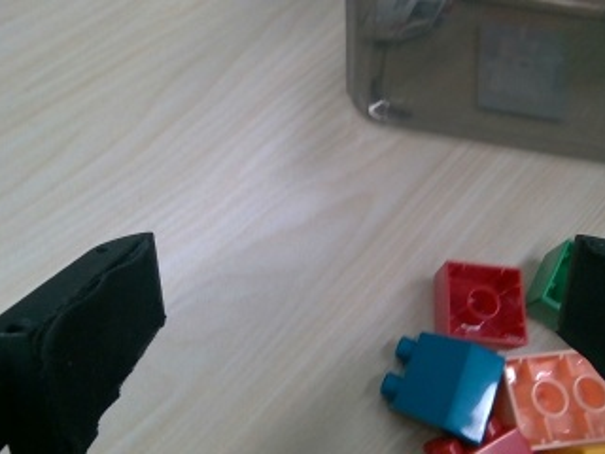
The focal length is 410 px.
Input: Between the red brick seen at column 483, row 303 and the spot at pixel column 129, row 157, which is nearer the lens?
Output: The red brick seen at column 483, row 303 is closer to the camera.
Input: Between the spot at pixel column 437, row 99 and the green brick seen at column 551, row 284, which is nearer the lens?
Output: The green brick seen at column 551, row 284 is closer to the camera.
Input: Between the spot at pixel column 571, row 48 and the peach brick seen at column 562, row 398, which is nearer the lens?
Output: The peach brick seen at column 562, row 398 is closer to the camera.
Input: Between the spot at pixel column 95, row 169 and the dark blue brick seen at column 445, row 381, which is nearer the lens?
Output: The dark blue brick seen at column 445, row 381 is closer to the camera.
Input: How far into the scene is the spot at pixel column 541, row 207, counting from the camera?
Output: 0.202 m, roughly.
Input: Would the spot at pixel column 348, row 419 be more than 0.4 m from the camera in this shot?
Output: Nope
